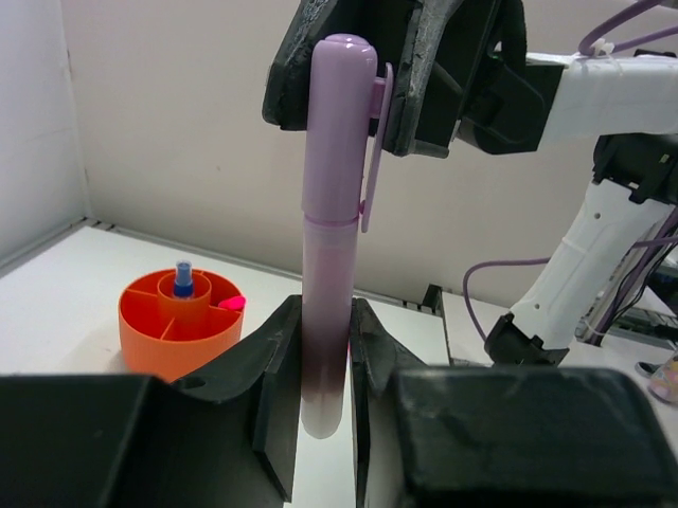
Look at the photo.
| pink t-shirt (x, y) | pink t-shirt not visible |
| pixel of the orange tub | (178, 326) |
| lilac marker position in the image | (337, 233) |
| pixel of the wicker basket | not in view |
